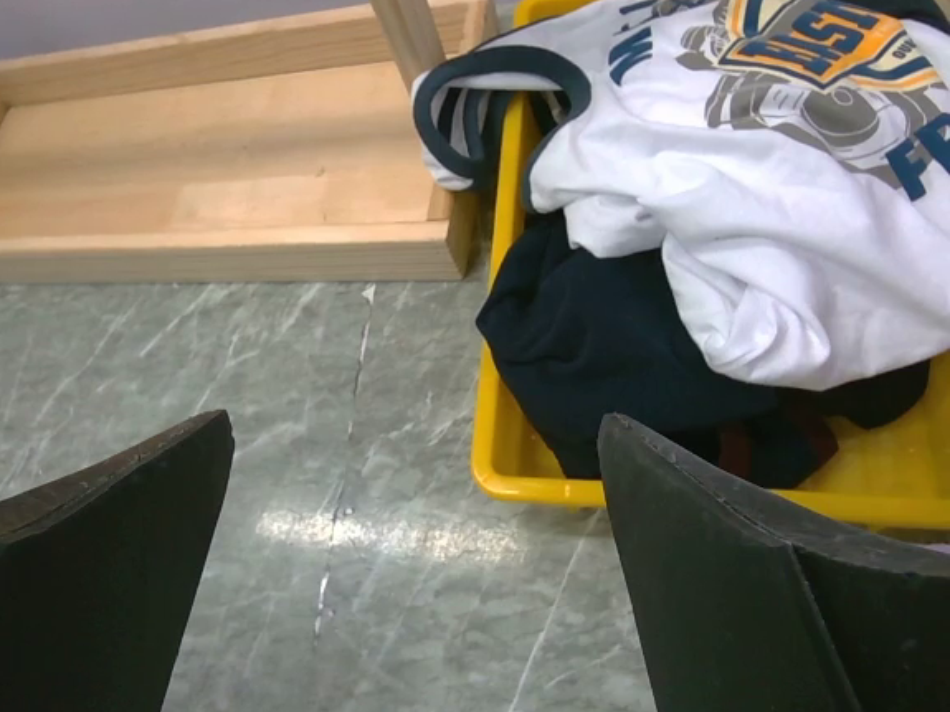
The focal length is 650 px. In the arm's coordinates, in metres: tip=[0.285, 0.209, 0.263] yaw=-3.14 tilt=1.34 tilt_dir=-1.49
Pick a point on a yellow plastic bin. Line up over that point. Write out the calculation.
Yellow plastic bin: pixel (886, 479)
Where the gripper would land: (562, 571)
Gap right in the picture ≈ 0.172 m
Gap up in the picture ≈ 0.040 m
Picture right, in the arm's axes = (cos(yaw), sin(yaw)) = (cos(-3.14), sin(-3.14)) = (-1.000, -0.002)
Picture up, in the arm's axes = (-sin(yaw), cos(yaw)) = (0.002, -1.000)
Move = gap right × picture right + gap up × picture up = 0.172 × (-1.000, -0.002) + 0.040 × (0.002, -1.000) = (-0.172, -0.040) m
Target = tip + move = (0.285, 0.209) + (-0.172, -0.040) = (0.113, 0.169) m
Distance to move = √((-0.172)² + (-0.040)²) = 0.177 m
Already lined up (within 0.02 m)? 0.177 ≥ 0.02, so no
